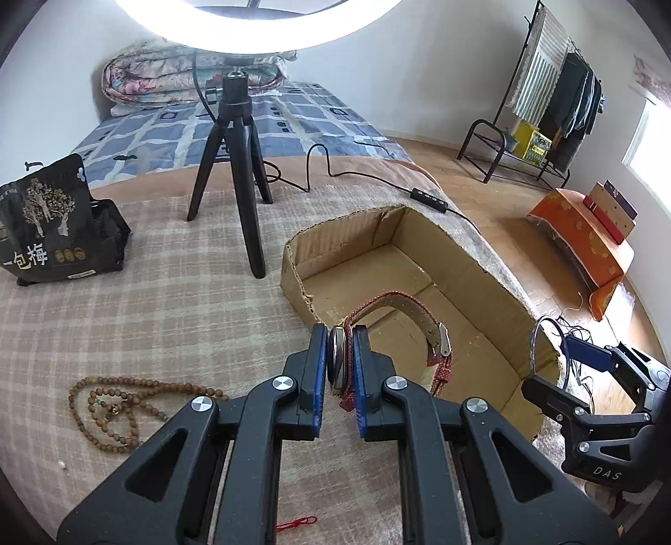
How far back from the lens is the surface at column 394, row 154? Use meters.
about 0.585 m
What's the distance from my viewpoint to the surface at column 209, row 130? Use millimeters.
about 540 mm
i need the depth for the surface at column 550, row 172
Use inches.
about 67.6 in
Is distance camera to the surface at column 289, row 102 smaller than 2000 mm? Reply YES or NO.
YES
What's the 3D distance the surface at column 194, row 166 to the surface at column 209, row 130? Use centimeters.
about 24.4 cm
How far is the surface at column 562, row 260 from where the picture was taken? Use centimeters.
about 110.3 cm
